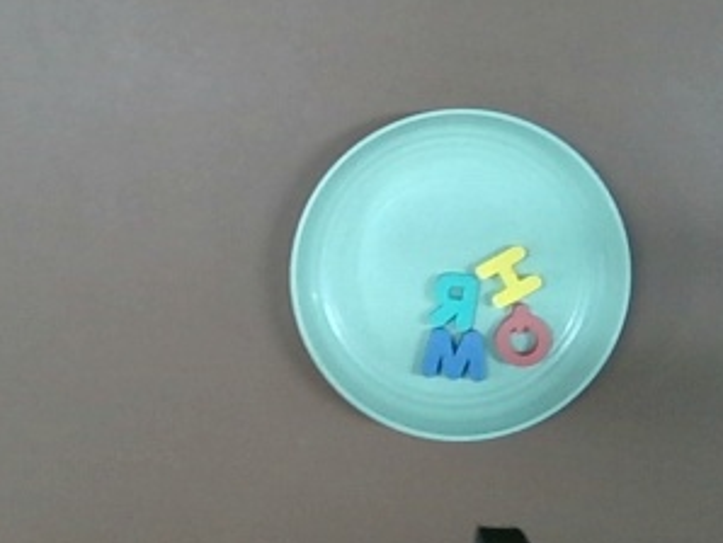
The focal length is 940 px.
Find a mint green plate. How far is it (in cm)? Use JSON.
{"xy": [440, 190], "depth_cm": 57.8}
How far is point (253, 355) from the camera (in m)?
0.60
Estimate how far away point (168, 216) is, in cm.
60.0
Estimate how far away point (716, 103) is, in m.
0.56
